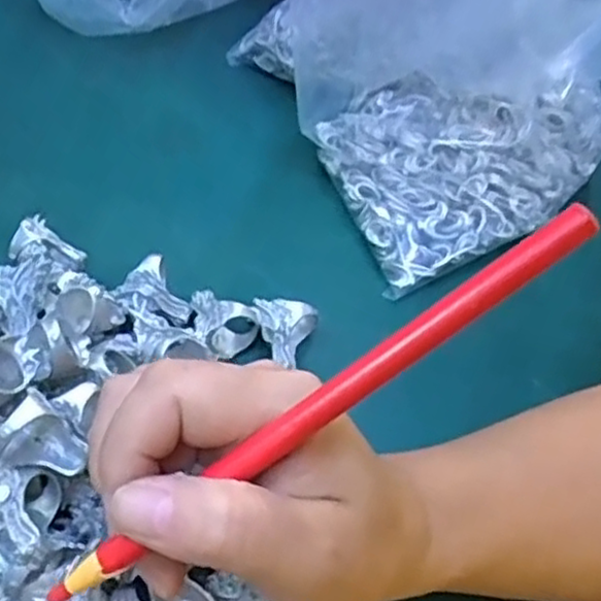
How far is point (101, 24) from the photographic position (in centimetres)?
47.5

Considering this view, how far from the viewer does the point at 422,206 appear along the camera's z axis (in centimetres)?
40.7

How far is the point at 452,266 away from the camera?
40.1 centimetres

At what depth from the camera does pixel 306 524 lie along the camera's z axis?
18.7cm

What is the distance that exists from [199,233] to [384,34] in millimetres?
165

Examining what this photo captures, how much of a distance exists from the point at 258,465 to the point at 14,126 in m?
0.332

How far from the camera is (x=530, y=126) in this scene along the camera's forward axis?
1.390ft

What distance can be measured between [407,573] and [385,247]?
0.209 m

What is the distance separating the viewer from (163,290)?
364mm

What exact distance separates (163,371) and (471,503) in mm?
119

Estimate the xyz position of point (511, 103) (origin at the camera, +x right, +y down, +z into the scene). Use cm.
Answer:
(11.6, -10.8, 41.9)

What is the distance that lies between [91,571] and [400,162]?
0.960 ft

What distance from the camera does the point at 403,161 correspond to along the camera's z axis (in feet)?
1.375

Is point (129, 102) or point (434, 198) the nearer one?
point (434, 198)

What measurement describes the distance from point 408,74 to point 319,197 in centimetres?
9.0

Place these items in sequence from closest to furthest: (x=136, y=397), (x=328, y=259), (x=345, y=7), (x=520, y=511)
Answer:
(x=136, y=397) < (x=520, y=511) < (x=328, y=259) < (x=345, y=7)

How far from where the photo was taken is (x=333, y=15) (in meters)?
0.457

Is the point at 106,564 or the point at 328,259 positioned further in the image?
the point at 328,259

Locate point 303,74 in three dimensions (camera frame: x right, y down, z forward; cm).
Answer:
(0.2, -13.7, 45.9)

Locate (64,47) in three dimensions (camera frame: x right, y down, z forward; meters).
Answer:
(-0.153, -0.163, 0.483)

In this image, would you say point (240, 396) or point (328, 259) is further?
point (328, 259)

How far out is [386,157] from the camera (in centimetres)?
42.3

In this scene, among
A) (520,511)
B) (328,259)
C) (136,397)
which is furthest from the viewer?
(328,259)
